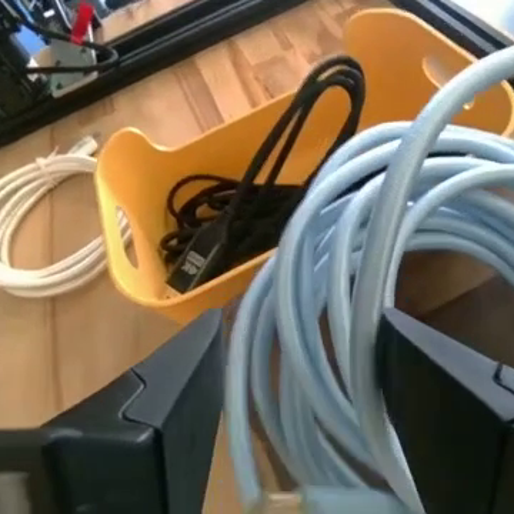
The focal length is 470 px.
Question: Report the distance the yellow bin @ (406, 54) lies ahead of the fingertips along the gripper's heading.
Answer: Along the gripper's pointing direction, the yellow bin @ (406, 54) lies ahead of the fingertips by 21.5 cm.

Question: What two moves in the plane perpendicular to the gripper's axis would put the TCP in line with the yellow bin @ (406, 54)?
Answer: The in-plane displacement from the gripper axis to the yellow bin @ (406, 54) amounts to 7.6 cm to the right and 7.1 cm up.

